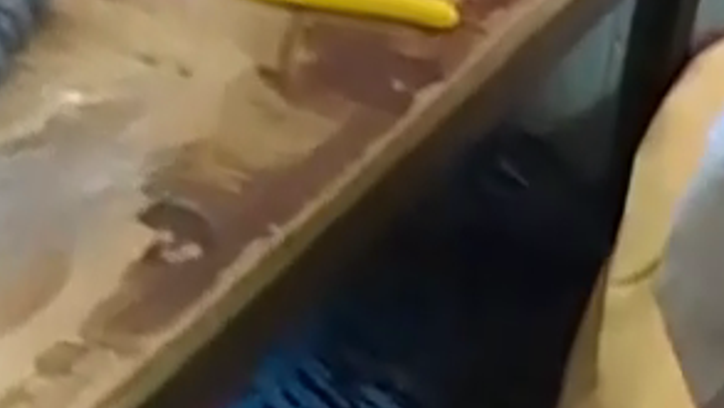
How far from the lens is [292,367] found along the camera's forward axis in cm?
89.7

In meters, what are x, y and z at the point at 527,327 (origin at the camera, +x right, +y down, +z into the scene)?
(0.120, 0.090, 1.001)

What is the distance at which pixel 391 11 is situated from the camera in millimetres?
573

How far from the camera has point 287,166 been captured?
49.9 cm

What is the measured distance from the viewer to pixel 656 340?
502 millimetres

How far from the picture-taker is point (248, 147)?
0.510 meters

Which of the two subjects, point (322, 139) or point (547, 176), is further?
point (547, 176)

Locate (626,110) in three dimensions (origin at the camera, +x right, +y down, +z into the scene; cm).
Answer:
(17.1, -6.1, 88.8)

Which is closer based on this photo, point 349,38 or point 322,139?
point 322,139

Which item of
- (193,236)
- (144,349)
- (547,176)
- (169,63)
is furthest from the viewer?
(547,176)

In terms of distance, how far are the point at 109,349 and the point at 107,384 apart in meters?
0.014

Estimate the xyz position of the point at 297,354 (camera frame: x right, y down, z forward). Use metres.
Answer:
(-0.042, 0.099, 0.897)

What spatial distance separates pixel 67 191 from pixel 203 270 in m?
0.069

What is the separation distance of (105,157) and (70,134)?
0.025m

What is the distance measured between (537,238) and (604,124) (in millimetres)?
102

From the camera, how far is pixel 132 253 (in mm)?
464

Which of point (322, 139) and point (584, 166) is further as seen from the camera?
point (584, 166)

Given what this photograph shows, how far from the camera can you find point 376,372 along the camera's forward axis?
0.890 m

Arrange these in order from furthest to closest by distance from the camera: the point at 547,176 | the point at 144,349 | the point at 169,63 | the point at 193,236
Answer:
the point at 547,176 > the point at 169,63 > the point at 193,236 > the point at 144,349

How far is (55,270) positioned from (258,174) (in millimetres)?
84

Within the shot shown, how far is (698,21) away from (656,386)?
418mm

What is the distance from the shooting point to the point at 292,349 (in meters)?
0.895

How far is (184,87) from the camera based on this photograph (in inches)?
21.30
